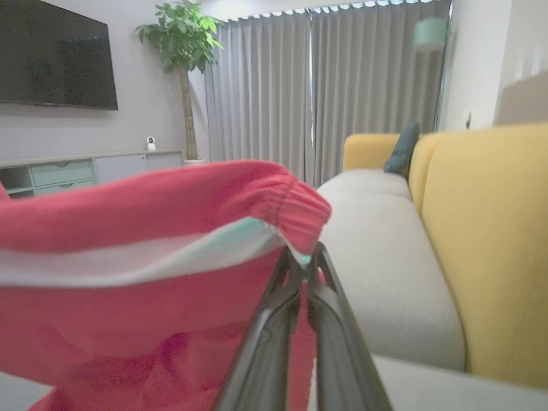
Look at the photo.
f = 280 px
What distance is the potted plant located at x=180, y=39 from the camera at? 3.19 m.
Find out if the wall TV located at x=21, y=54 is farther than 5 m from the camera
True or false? False.
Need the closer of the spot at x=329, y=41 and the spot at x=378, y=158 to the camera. The spot at x=378, y=158.
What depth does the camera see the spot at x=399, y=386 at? 0.29 m.
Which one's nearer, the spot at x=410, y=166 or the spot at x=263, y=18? The spot at x=410, y=166.
